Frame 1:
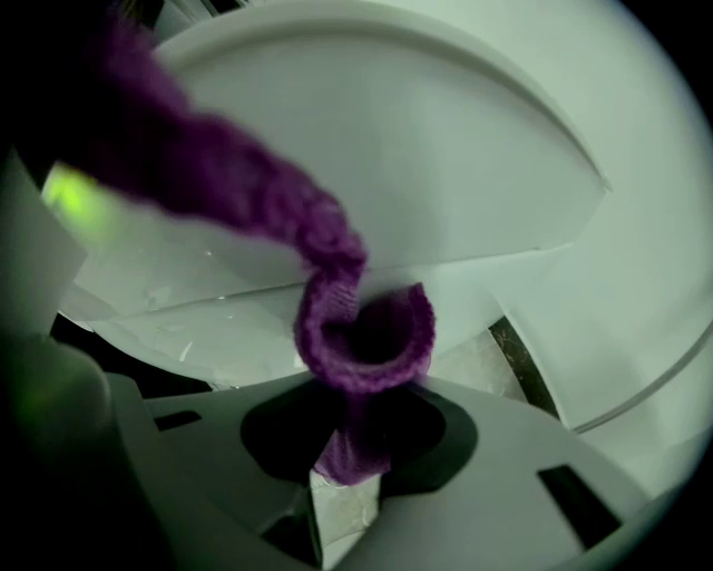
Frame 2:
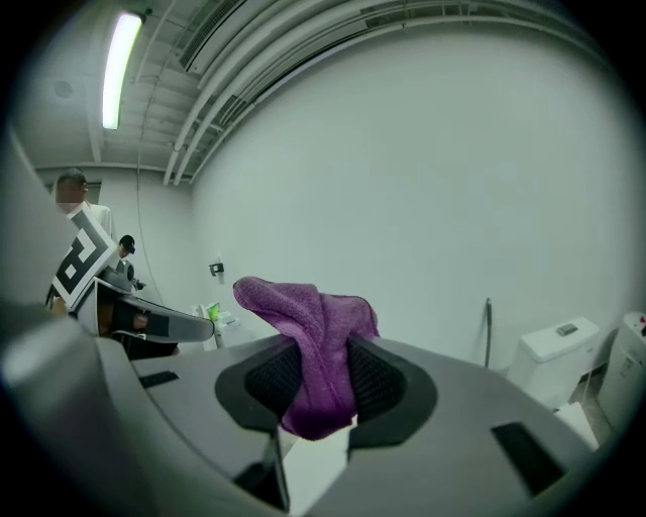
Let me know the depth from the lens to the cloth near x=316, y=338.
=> 3.9 inches.
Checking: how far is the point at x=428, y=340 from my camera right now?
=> 24.8 inches.
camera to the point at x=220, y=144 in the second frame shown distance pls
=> 56.1 inches.
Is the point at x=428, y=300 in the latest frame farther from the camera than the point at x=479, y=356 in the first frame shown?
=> Yes.
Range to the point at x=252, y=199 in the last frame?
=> 45.6 inches.
